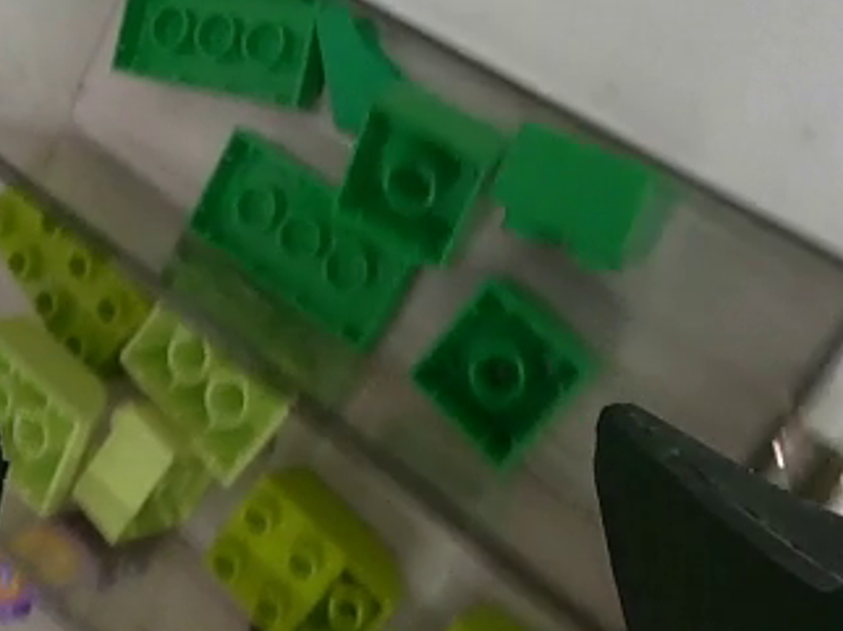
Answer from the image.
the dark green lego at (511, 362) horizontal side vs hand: Right.
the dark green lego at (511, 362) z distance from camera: 23.4 centimeters.
